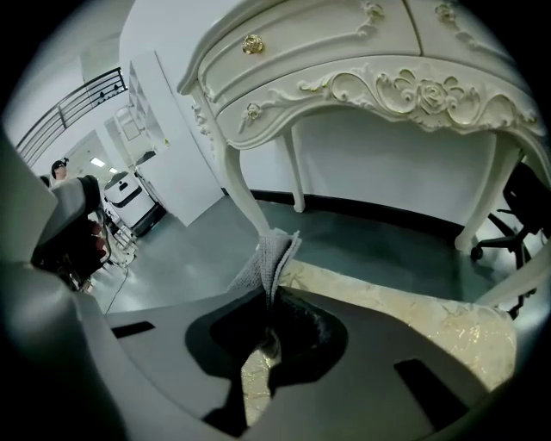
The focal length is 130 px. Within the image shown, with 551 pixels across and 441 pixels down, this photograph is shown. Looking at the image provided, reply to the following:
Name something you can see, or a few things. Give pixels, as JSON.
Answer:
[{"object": "white dressing table", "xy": [362, 69]}]

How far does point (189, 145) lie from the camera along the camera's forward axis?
1.043 m

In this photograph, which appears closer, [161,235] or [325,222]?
[325,222]

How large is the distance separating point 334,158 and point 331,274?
1.989 feet

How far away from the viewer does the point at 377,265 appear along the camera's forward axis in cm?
47.1

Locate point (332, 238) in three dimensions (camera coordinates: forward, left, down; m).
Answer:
(0.649, -0.312, 0.081)

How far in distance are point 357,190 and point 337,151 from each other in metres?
0.224

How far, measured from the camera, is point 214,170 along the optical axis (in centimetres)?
125.6

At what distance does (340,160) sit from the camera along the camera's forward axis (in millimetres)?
537

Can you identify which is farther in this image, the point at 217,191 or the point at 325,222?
the point at 217,191

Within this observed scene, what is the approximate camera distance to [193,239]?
108.8cm

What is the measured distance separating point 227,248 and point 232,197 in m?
0.551

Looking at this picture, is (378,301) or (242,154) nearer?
(378,301)

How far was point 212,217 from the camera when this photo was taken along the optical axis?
1222 mm

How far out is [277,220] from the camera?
887 mm

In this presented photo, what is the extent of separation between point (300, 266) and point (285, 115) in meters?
0.217

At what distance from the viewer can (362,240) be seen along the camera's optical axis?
575mm

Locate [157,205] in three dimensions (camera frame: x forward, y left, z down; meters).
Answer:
(1.806, 1.997, -0.301)
